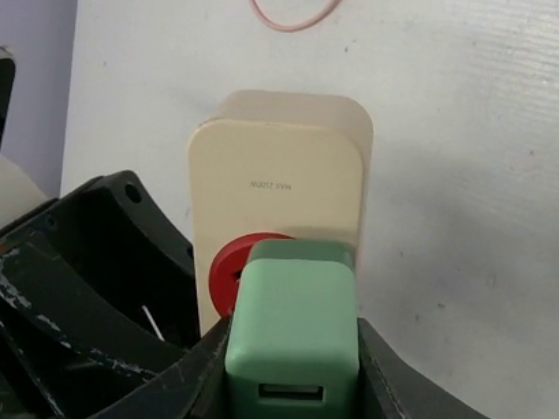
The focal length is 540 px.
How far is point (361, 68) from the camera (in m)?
0.281
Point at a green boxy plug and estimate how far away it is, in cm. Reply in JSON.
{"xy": [293, 340], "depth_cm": 10.9}
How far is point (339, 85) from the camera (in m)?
0.293
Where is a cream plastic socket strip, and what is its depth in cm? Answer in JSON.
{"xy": [280, 149], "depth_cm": 12.7}
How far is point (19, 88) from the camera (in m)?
0.565
